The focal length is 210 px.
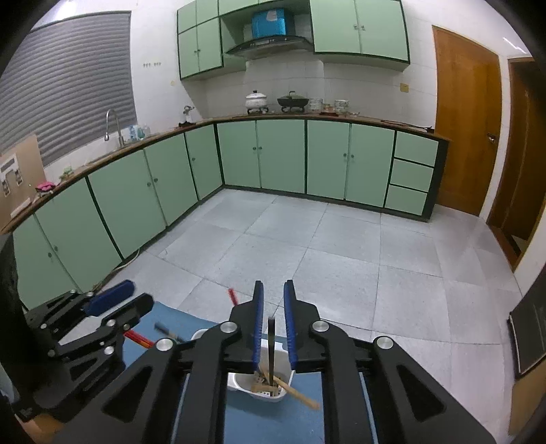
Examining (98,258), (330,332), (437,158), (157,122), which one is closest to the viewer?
(330,332)

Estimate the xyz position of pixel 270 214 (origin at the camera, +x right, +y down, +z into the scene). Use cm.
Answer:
(-2.0, -15.4, 179.9)

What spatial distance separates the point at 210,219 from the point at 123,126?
4.259 ft

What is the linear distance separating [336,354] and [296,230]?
60.49 inches

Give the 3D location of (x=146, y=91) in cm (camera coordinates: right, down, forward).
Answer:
(-130.8, -145.9, 149.3)

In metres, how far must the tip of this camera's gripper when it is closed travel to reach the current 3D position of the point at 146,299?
0.112

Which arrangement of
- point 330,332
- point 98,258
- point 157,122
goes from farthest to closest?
point 157,122 > point 98,258 > point 330,332

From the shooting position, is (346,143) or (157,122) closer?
(346,143)

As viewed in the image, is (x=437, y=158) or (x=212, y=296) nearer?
(x=212, y=296)

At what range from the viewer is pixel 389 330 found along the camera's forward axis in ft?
2.793

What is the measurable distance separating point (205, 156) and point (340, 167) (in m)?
1.289

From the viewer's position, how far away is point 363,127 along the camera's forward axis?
1392 millimetres

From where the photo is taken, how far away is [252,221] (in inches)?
67.87

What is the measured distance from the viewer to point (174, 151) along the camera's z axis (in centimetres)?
153.5

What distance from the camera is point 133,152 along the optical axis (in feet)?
3.859

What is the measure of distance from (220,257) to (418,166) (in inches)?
66.57

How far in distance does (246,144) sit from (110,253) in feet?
5.079

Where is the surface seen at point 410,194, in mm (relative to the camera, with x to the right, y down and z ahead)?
(1183, -333, 1504)

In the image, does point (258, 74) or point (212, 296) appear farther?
point (258, 74)

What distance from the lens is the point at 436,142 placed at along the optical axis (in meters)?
1.160

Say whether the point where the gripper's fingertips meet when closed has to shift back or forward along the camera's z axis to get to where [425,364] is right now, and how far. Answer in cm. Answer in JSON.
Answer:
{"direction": "forward", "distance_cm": 51.6}

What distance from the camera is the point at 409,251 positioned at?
128.8 cm

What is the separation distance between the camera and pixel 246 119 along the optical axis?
5.748ft

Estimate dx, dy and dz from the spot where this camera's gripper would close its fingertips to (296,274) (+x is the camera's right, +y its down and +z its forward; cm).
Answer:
(13.7, 21.0, 109.9)

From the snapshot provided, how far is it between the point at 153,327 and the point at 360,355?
1.648 ft

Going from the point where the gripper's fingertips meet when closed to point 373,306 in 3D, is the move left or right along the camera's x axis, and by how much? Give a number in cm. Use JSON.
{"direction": "right", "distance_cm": 54.0}

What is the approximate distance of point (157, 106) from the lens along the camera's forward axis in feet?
5.566
